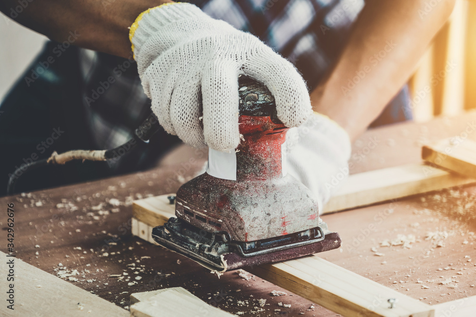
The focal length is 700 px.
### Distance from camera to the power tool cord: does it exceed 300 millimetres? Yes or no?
Yes.

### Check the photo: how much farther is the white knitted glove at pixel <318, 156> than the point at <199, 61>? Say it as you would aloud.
One hundred thirty-eight millimetres.

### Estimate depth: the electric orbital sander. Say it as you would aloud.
Five hundred fifty-four millimetres.

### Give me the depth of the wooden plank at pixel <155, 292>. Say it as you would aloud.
Five hundred twenty-eight millimetres.

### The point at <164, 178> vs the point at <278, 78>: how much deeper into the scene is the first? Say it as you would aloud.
Two hundred seventy-two millimetres.

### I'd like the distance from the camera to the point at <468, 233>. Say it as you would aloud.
Six hundred forty-six millimetres.

